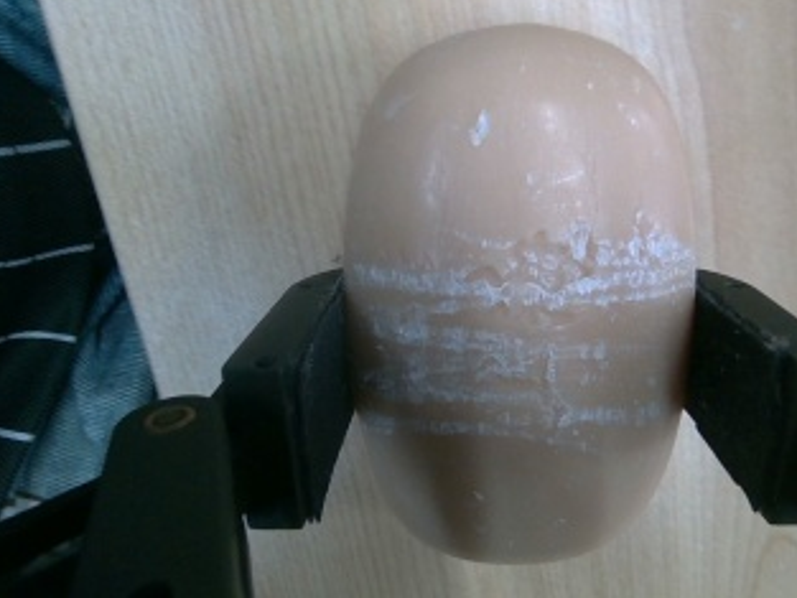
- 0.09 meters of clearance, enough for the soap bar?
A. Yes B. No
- A
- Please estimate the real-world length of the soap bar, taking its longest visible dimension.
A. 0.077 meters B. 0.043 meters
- A
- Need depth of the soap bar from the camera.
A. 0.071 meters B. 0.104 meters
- A
